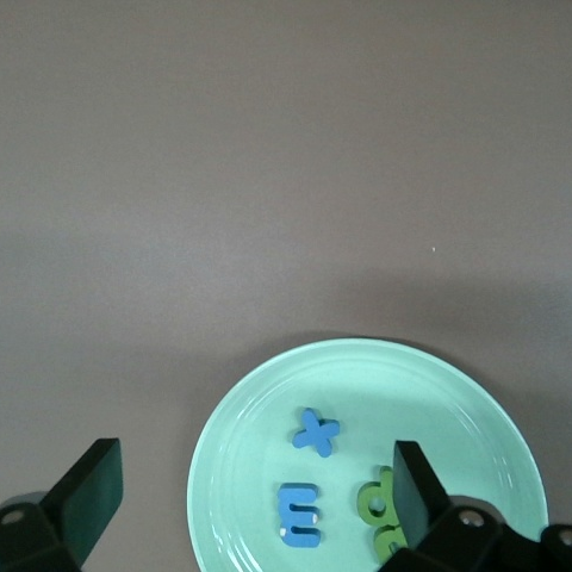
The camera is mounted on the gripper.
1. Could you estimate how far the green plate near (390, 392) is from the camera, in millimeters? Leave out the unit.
276
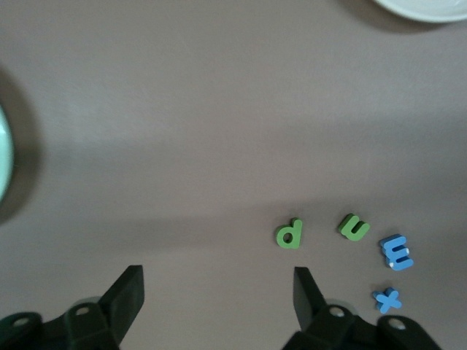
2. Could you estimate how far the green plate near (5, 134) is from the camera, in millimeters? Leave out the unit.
256
